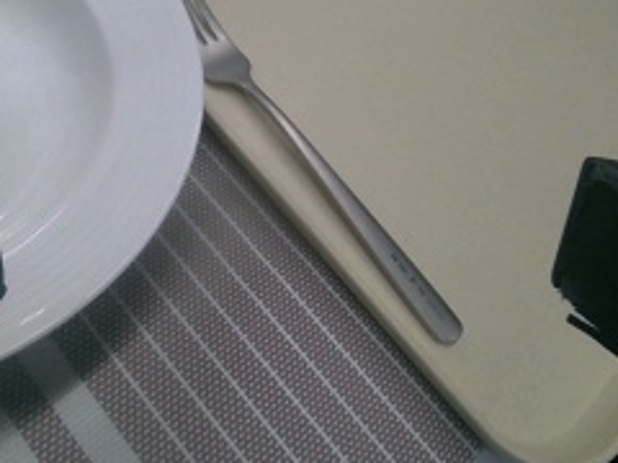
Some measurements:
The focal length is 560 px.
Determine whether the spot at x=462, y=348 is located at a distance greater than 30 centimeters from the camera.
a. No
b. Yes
a

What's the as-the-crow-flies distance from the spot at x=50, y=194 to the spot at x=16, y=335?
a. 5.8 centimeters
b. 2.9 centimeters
a

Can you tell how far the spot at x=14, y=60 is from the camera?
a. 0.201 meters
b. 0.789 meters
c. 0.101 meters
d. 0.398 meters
a

